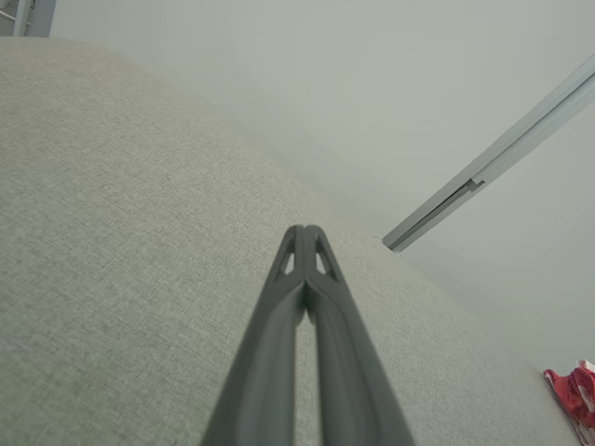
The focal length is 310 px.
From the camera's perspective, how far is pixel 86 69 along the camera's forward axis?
0.327m

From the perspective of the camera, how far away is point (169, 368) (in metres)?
0.171

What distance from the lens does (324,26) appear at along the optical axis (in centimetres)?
59.0

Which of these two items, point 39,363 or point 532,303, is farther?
point 532,303

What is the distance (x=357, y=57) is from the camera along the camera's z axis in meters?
0.601

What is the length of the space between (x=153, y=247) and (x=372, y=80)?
1.864 ft

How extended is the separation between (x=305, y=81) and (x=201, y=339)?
0.597m

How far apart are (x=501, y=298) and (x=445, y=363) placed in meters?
0.615

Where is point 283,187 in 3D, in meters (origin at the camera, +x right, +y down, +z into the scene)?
(-0.016, -0.047, 0.395)

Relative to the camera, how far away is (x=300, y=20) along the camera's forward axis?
0.595m

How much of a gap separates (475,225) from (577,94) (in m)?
0.328

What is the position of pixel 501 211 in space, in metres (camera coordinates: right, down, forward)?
(0.479, -0.027, 0.683)

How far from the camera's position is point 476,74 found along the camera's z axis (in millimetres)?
563

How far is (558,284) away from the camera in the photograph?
732 mm

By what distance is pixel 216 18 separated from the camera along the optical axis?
2.072ft

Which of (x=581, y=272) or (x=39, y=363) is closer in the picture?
(x=39, y=363)

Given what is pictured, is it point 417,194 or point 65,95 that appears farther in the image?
point 417,194
